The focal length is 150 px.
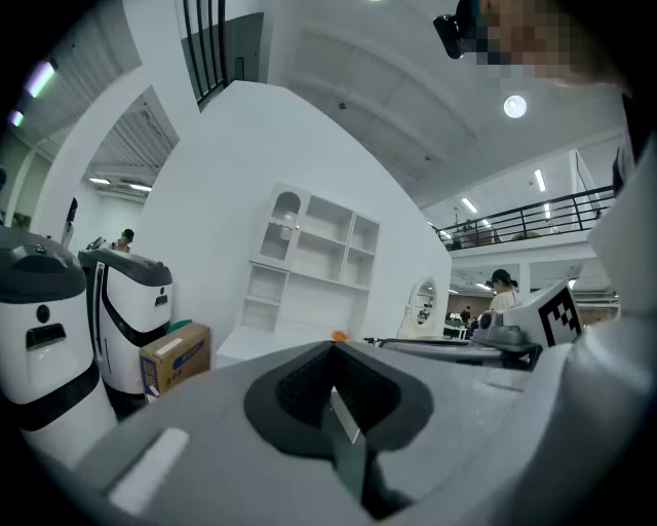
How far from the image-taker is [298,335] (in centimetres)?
116.2

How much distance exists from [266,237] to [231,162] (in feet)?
2.888

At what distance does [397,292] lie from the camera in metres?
1.612

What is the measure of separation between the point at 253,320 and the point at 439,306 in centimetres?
228.3

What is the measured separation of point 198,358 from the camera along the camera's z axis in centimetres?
78.4

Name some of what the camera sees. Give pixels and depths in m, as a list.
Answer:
- hutch (313,258): 1.335 m

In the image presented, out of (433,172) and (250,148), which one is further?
(433,172)

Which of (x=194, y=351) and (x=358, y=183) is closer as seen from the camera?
(x=194, y=351)

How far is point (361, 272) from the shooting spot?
1.390 m

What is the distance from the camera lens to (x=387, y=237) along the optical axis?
1.593m

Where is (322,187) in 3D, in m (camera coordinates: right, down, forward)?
(-0.056, -0.735, 1.383)

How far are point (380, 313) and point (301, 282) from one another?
34.42 inches

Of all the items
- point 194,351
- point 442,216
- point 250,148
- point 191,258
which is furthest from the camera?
point 442,216

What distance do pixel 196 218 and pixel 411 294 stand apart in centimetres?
229.5

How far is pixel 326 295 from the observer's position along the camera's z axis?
137.0cm

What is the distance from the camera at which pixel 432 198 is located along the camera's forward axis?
150.13 inches

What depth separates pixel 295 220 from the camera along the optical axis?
3.563 feet

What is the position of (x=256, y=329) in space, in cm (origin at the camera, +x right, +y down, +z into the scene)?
(-54.2, 48.4, 104.7)
